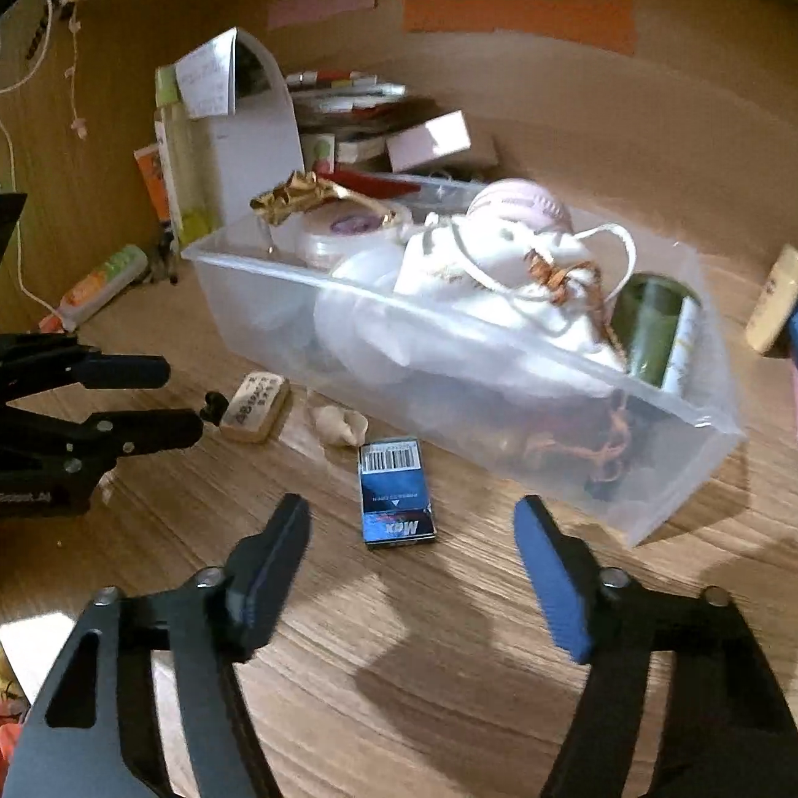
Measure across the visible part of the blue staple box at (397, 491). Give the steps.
Physical size ≈ 2.7 cm
Edge pixels: (361, 495), (427, 488)
Size in the image = √((427 - 361)² + (495 - 488)²) = 66 px
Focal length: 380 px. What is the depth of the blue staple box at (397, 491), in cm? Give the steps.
Depth = focal length × physical size / size in the image = 380 × 2.7 / 66 = 15.5 cm
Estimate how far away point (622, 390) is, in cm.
9.3
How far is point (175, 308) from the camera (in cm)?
26.5
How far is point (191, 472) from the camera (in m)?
0.160
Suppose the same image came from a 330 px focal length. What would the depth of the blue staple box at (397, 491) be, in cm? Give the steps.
Depth = focal length × physical size / size in the image = 330 × 2.7 / 66 = 13.5 cm
